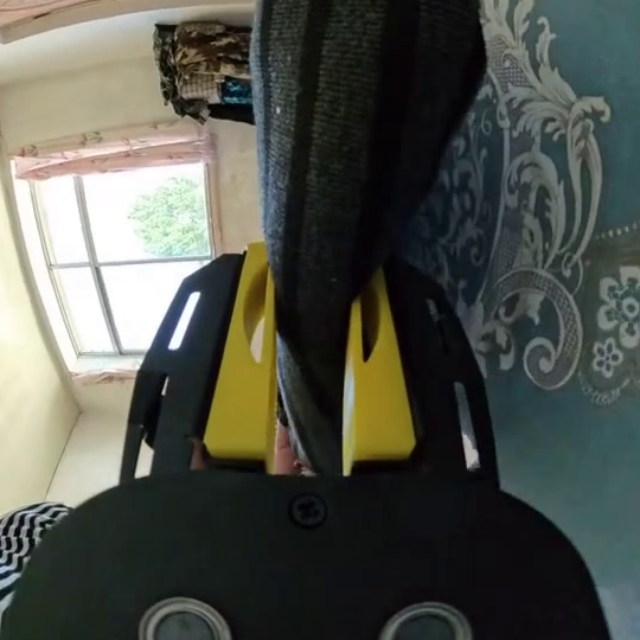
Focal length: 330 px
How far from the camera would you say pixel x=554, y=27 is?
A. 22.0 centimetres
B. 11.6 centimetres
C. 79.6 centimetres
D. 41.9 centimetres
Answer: B. 11.6 centimetres
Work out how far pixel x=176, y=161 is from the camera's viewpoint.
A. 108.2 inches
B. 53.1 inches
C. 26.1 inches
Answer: A. 108.2 inches
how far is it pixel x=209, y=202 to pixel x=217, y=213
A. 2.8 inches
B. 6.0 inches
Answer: B. 6.0 inches
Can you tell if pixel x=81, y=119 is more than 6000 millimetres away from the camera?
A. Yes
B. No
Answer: B. No
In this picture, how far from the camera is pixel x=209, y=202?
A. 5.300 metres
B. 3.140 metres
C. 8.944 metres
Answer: B. 3.140 metres
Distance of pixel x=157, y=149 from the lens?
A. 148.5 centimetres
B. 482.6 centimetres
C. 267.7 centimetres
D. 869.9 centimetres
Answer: C. 267.7 centimetres
